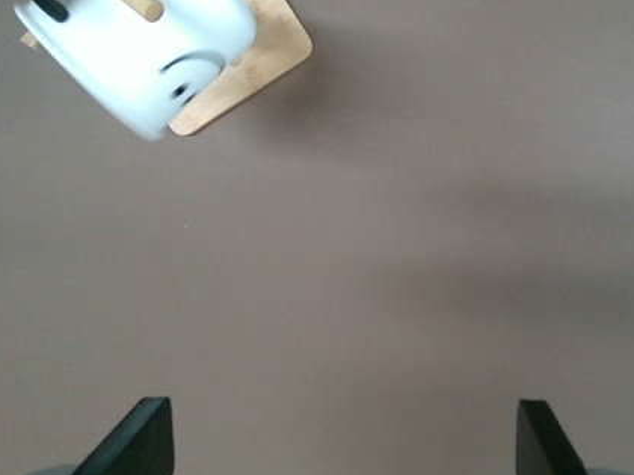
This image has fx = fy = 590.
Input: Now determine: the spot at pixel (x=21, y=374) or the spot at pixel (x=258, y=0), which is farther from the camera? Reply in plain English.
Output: It's the spot at pixel (x=21, y=374).
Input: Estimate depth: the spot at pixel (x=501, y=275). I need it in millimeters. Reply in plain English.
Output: Maybe 589 mm.
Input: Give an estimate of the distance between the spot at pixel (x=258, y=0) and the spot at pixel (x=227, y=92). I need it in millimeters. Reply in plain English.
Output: Just about 92 mm.
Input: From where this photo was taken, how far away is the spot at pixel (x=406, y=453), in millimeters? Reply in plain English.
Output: Maybe 632 mm.
